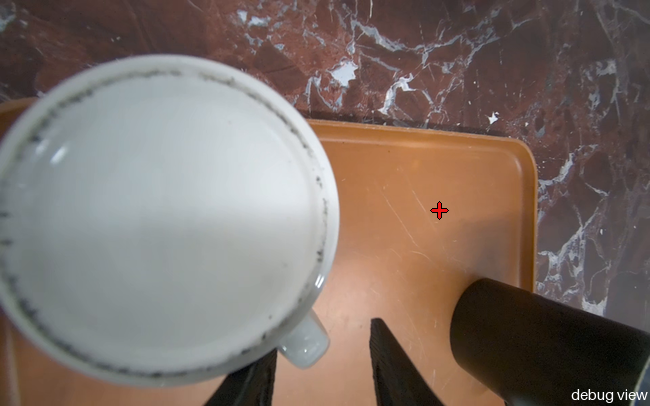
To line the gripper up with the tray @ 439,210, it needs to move 10cm right.
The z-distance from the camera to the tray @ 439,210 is 19cm.
